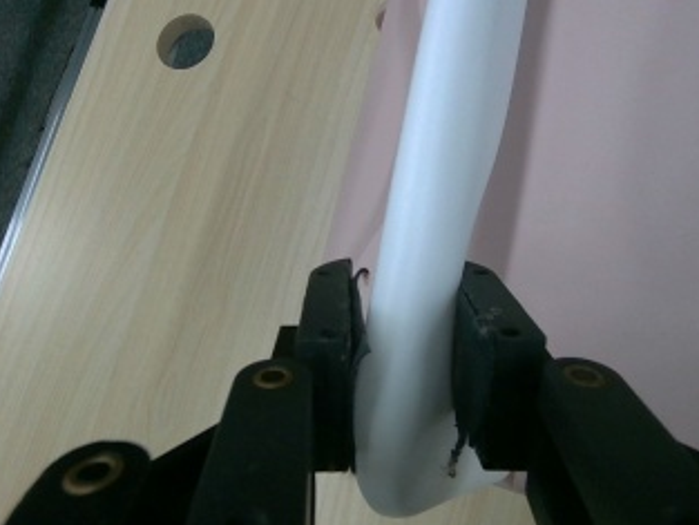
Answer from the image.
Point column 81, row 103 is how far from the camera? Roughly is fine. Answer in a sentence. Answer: The estimated depth of point column 81, row 103 from the camera is 404 millimeters.
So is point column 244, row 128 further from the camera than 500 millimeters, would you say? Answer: no
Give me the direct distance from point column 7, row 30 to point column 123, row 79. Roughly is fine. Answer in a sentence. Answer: Measured in 3D, the distance from point column 7, row 30 to point column 123, row 79 is 1213 millimeters.
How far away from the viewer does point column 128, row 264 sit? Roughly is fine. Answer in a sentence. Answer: Point column 128, row 264 sits 367 millimeters from the camera.
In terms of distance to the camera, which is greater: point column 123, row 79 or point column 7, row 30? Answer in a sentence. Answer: Of the pair point column 123, row 79 and point column 7, row 30, the one farther out is point column 7, row 30.
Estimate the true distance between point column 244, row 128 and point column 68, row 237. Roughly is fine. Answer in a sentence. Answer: Measured in 3D, the distance from point column 244, row 128 to point column 68, row 237 is 163 millimeters.
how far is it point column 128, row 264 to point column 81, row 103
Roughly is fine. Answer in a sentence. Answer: Measured in 3D, the distance from point column 128, row 264 to point column 81, row 103 is 149 millimeters.
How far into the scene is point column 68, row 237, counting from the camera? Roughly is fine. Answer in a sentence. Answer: The distance from the camera to point column 68, row 237 is 381 millimeters.
